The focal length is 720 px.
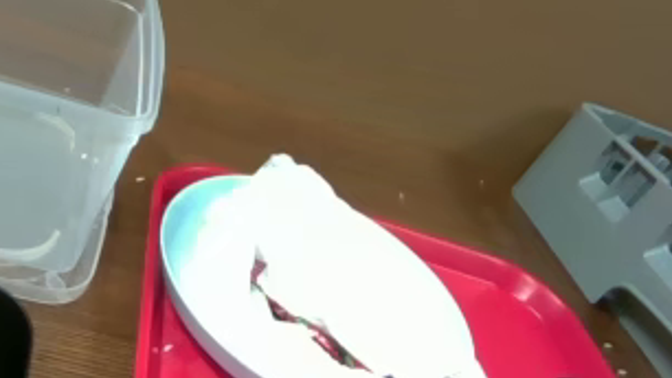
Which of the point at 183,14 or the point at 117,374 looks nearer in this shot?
the point at 117,374

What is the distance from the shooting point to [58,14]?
41.0cm

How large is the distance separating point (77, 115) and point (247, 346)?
0.436ft

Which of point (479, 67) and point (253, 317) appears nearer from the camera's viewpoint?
point (253, 317)

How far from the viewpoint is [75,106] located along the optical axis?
0.265 metres

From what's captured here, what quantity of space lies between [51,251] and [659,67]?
0.571m

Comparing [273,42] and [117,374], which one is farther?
[273,42]

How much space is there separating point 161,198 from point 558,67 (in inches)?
15.99

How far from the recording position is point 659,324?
534 mm

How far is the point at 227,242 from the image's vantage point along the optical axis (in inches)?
14.34

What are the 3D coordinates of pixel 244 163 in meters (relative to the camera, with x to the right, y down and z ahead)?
(-0.067, -0.018, 0.515)

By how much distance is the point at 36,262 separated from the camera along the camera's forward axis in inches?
12.65

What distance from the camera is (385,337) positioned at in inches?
14.17

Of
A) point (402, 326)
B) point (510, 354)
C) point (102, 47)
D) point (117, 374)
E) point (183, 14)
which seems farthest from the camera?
point (183, 14)

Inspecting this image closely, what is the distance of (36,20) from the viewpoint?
41.0cm

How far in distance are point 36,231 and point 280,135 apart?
29.0cm

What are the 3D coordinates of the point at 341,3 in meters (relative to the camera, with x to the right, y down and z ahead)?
(0.003, -0.152, 0.592)

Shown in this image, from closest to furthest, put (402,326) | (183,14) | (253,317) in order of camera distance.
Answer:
(253,317) → (402,326) → (183,14)

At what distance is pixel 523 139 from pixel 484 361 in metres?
0.307

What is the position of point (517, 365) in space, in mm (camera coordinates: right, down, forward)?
(106, 106, 460)

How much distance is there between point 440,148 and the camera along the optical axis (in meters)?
0.692

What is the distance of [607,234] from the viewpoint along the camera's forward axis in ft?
1.934

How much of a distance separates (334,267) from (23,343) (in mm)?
172
